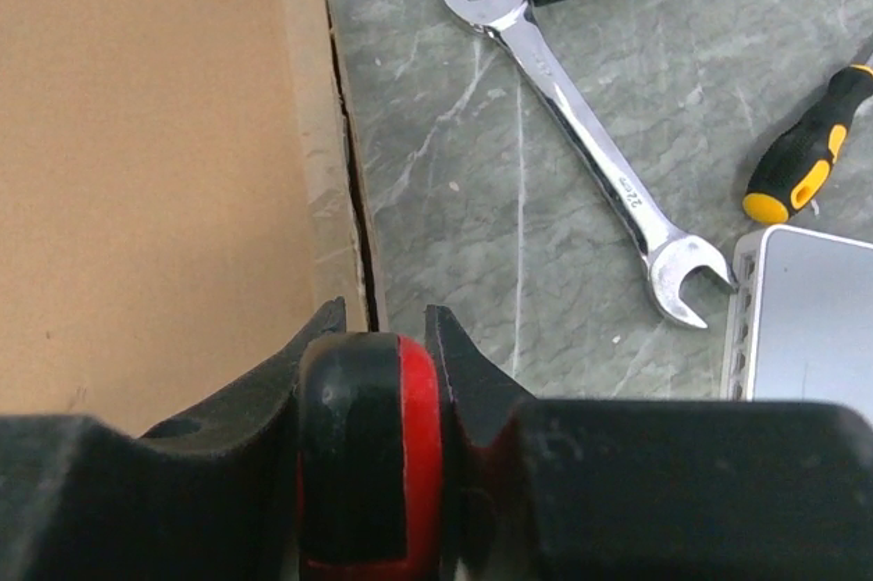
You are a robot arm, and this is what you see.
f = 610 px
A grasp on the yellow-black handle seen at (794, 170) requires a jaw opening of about 2.5 cm.
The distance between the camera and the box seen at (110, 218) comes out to 22.9 cm.
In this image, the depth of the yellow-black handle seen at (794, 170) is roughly 28.2 cm.
